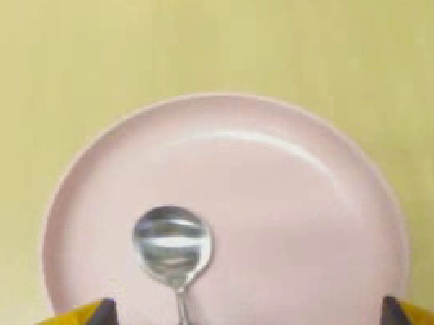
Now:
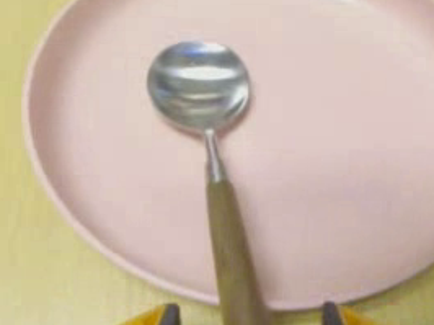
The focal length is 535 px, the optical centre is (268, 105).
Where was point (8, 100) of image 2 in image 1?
[25, 245]
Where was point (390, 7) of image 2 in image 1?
[333, 158]
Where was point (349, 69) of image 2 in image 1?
[293, 219]
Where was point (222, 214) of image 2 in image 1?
out of view
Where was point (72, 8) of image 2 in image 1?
[66, 178]
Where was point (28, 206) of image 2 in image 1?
out of view
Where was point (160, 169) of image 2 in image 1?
[150, 313]
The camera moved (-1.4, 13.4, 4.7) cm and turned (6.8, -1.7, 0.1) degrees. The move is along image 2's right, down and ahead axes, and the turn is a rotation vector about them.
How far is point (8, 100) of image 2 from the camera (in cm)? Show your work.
Match in image 1: (25, 245)
Lens distortion: too large to triangulate
Depth by eye ≈ 23.4 cm
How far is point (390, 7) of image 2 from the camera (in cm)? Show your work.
Match in image 1: (333, 158)
Lens distortion: too large to triangulate
Depth by eye ≈ 27.0 cm
